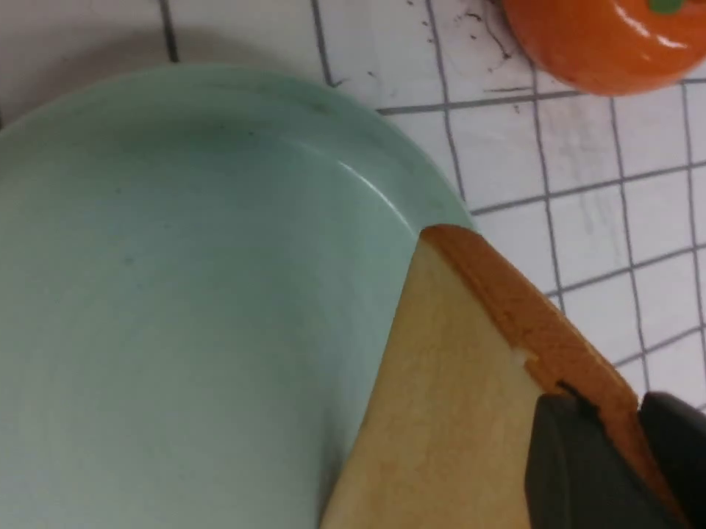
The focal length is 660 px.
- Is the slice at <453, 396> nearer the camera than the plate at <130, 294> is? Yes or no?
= Yes
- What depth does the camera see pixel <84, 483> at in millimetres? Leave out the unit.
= 172
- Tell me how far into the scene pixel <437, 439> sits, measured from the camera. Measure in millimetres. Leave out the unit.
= 132
